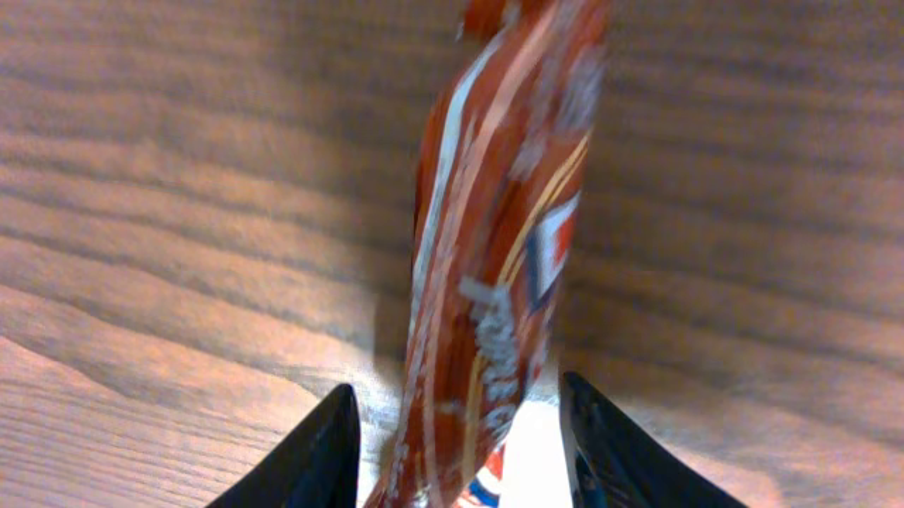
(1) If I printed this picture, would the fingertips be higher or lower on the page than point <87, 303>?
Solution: lower
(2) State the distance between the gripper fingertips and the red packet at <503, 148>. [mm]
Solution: approx 60 millimeters
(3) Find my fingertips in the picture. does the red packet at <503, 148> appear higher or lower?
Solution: higher
